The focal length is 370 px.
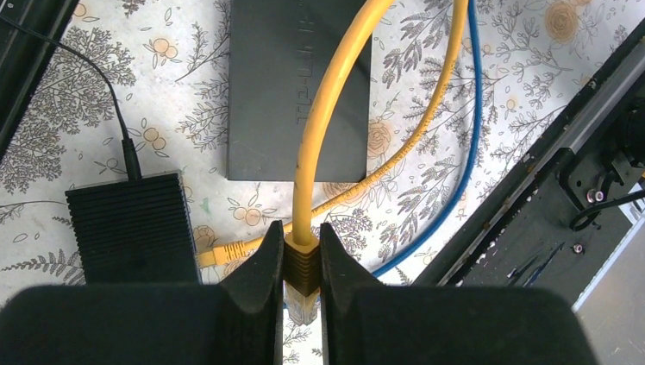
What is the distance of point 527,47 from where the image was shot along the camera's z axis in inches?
13.38

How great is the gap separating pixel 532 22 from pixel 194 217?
340 millimetres

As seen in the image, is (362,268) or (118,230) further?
(118,230)

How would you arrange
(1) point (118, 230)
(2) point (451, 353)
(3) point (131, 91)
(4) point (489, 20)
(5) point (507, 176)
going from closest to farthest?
(2) point (451, 353), (1) point (118, 230), (3) point (131, 91), (4) point (489, 20), (5) point (507, 176)

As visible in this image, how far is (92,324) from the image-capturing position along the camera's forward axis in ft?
0.105

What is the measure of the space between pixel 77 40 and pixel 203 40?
0.079 metres

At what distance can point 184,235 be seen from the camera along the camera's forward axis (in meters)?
0.235

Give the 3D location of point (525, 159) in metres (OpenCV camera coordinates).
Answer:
(0.191, -0.022, 0.353)

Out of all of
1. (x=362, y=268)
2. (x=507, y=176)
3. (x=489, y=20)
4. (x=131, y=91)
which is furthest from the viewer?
(x=507, y=176)

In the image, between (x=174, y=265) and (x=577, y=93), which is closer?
(x=174, y=265)

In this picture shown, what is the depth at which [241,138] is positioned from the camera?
0.812 feet

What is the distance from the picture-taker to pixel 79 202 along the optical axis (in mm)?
215

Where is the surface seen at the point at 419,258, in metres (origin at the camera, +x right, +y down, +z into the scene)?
(0.083, 0.065, 0.321)

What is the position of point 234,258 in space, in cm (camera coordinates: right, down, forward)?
(-6.2, 5.3, 25.7)

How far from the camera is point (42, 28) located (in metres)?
0.216

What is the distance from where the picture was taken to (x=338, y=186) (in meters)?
0.293

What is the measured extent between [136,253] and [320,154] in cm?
13.6

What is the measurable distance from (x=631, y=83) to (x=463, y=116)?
20.3cm

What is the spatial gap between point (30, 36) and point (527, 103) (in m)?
0.383

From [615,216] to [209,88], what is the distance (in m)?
0.408

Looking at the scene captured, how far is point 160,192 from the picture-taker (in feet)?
0.747

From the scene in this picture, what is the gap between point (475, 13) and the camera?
0.321m

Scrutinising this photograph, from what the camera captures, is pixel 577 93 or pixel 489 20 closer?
pixel 489 20
